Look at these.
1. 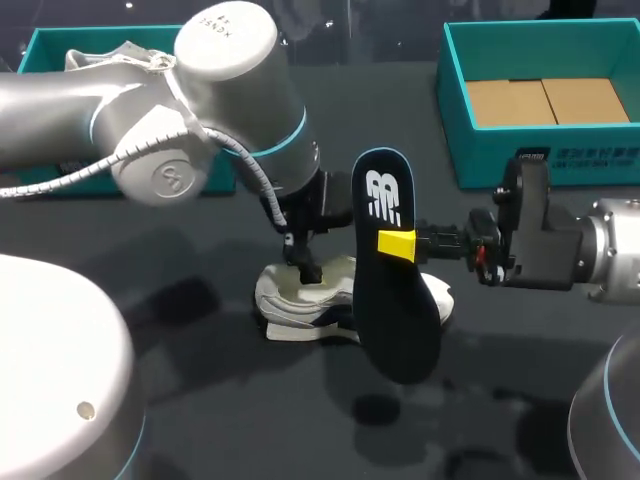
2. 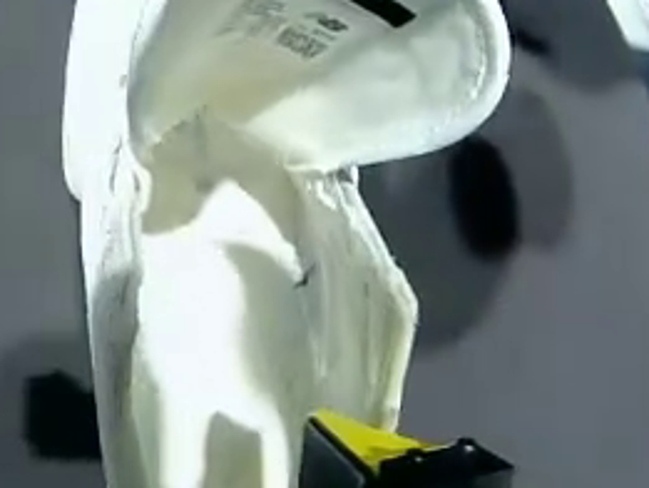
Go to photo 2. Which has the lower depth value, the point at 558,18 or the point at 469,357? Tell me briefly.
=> the point at 469,357
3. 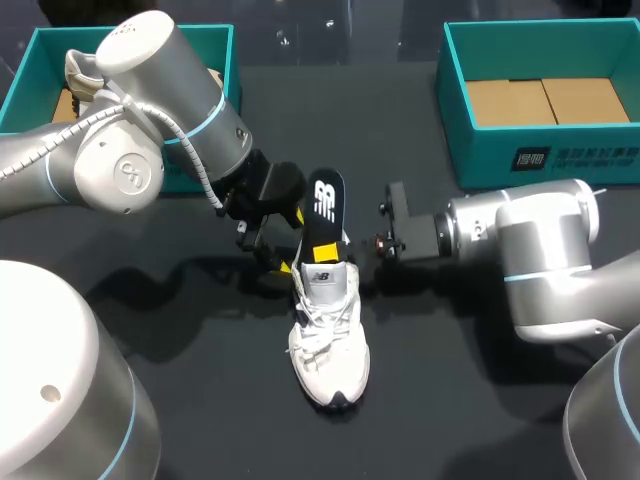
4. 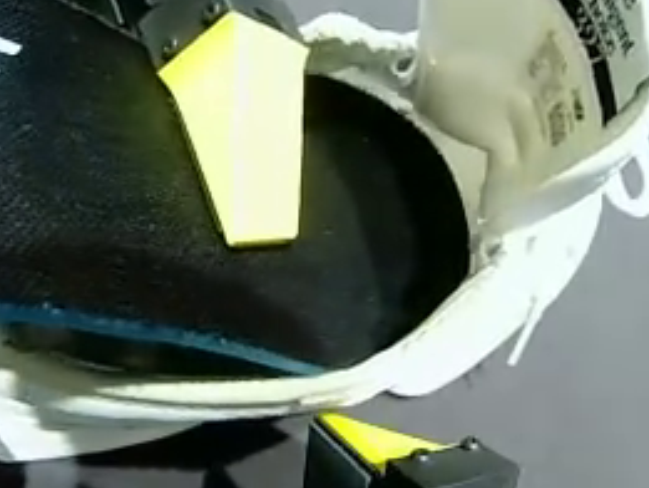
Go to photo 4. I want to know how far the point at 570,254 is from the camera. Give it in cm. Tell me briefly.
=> Approximately 21.0 cm.
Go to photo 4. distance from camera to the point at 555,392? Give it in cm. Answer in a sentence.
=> It's roughly 23.3 cm from the lens.
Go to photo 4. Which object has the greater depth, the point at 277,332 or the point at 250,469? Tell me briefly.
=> Probably the point at 250,469.
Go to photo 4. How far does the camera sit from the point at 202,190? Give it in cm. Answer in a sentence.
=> It's about 8.7 cm away.
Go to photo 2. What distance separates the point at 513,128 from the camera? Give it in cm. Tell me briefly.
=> 28.7 cm or so.
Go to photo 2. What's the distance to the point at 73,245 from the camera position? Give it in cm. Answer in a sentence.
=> The depth is 20.2 cm.
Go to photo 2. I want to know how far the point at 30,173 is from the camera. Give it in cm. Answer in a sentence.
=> The camera is 20.2 cm from the point at 30,173.
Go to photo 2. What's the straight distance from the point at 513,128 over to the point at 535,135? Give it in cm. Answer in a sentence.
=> It comes to 1.8 cm.
